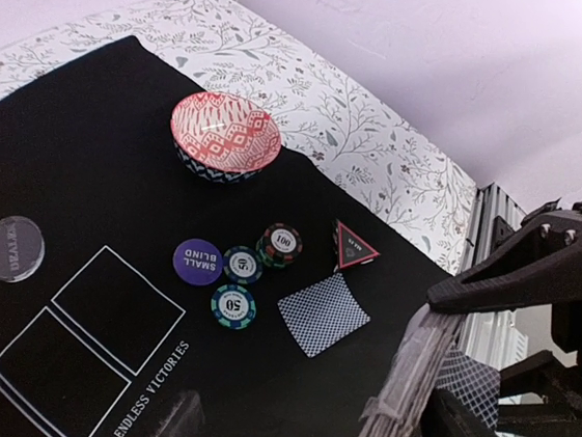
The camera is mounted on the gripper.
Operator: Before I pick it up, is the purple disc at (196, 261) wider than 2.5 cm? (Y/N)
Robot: Y
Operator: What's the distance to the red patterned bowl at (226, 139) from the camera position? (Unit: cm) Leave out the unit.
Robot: 39.0
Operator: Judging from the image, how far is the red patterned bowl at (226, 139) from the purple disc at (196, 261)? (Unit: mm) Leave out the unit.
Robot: 156
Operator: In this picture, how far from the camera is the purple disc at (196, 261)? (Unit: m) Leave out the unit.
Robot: 0.309
